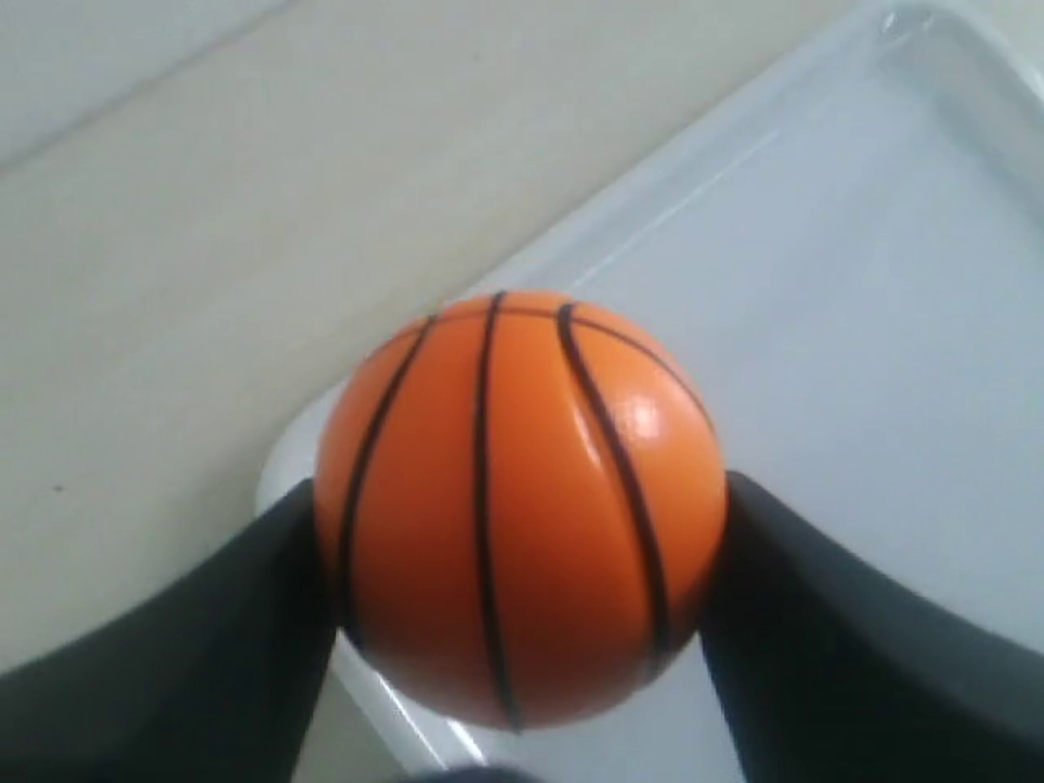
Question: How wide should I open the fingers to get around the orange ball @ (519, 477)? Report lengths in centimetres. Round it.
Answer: About 5 cm.

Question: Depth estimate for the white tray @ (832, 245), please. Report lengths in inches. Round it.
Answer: About 10 in.

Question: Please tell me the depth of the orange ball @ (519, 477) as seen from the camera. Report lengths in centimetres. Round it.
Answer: About 9 cm.

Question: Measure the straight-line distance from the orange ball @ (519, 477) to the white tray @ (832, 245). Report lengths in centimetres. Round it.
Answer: About 18 cm.

